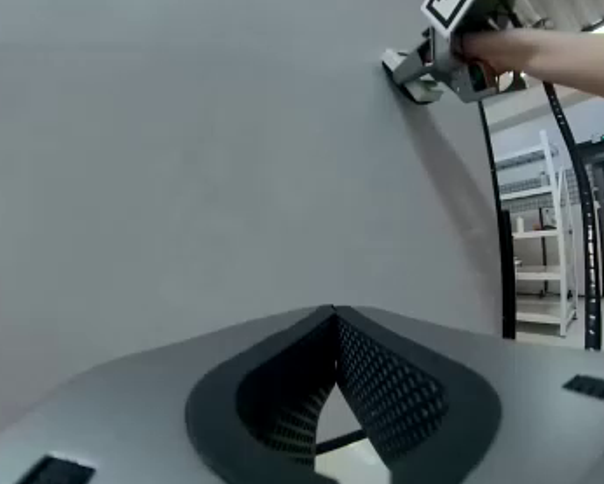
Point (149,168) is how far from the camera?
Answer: 265 mm from the camera.
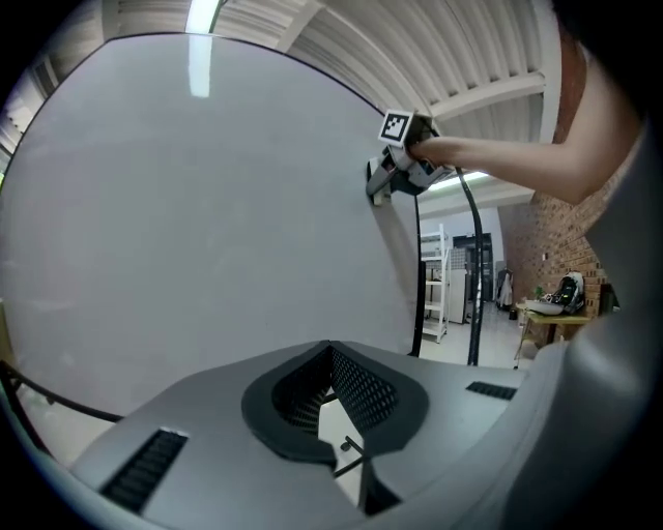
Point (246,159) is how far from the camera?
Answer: 212 mm from the camera.
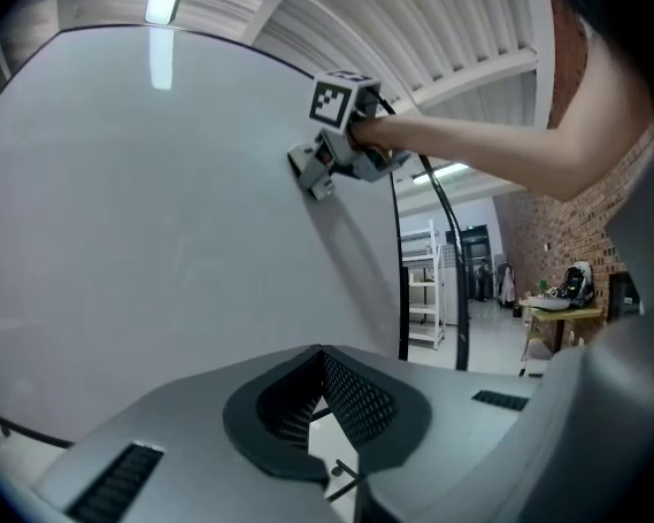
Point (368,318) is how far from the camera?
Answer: 414 mm from the camera.
